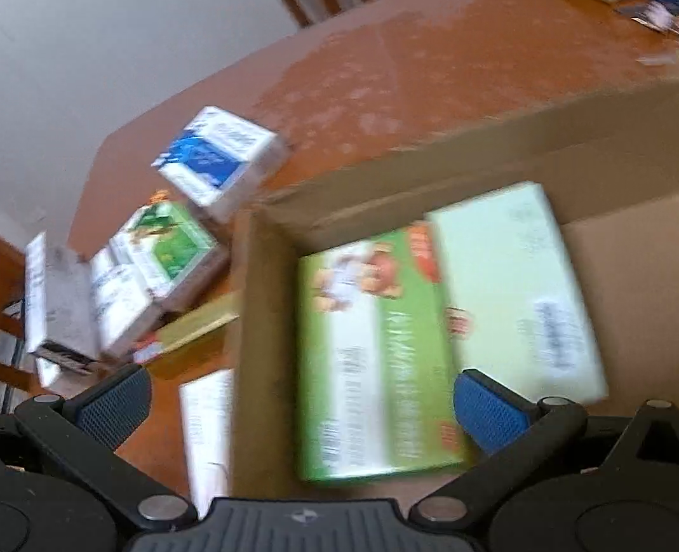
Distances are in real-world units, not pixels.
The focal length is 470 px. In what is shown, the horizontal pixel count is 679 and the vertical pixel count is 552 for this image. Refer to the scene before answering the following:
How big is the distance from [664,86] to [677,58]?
15.1 centimetres

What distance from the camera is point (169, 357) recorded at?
357 mm

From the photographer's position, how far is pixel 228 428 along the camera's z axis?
0.212 meters

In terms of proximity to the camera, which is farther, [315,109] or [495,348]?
[315,109]

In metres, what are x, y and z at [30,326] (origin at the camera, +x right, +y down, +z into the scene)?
(-0.265, 0.046, 0.344)

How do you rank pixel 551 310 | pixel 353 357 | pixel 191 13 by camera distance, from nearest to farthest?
pixel 551 310
pixel 353 357
pixel 191 13

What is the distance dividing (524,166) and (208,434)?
0.276 meters

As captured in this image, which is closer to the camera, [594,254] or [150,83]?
[594,254]

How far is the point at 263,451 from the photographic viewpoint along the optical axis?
0.231m

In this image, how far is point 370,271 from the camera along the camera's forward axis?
29.2 cm

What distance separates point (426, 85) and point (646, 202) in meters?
0.240

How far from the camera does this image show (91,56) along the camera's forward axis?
1115 mm

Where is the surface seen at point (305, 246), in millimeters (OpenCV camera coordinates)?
(-23, -20, 319)

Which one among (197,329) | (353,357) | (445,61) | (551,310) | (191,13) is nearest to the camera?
(551,310)

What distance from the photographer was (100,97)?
124.9 centimetres

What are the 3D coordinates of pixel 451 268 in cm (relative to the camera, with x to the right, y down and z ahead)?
(6.3, -0.4, 26.1)

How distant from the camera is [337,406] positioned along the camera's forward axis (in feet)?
0.846

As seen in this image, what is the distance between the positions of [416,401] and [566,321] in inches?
3.48

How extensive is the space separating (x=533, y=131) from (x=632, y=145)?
0.234 ft

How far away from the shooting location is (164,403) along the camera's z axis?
37.3 centimetres

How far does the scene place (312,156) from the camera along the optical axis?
1.456 ft

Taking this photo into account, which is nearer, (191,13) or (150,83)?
(191,13)

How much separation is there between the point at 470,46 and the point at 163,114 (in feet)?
1.457
